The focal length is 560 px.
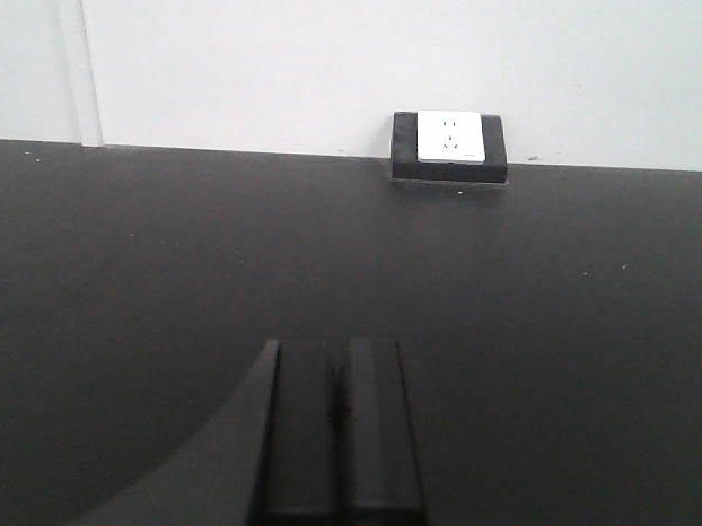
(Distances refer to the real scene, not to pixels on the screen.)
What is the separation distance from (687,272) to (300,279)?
1.182 ft

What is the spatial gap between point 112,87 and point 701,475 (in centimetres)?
76.7

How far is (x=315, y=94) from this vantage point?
0.756 meters

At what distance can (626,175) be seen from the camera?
771mm

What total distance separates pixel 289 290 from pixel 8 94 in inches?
22.55

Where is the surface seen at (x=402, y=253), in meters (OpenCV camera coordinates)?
(0.049, -0.009, 0.538)

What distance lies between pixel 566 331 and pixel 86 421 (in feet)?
1.113

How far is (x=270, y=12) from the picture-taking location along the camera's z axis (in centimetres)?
70.5

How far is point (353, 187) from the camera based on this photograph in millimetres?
689

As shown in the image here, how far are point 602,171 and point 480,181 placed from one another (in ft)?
0.641

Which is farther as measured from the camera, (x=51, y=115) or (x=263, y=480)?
(x=51, y=115)

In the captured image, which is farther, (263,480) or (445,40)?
(445,40)

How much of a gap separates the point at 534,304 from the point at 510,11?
1.388ft

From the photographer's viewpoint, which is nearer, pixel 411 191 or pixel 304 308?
pixel 304 308

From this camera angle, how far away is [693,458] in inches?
12.97

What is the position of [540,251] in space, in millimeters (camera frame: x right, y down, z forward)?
(186, -12, 557)

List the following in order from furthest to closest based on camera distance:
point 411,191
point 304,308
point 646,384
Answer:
point 411,191
point 304,308
point 646,384

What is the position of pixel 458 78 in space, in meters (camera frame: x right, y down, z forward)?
(0.144, -0.247, 0.742)

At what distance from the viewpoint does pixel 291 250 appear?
53.5cm

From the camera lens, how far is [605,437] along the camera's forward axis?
34.0 cm

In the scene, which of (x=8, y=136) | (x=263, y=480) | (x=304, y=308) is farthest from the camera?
(x=8, y=136)

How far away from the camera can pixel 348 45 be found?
72.4 centimetres

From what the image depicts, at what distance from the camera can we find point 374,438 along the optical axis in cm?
8.7
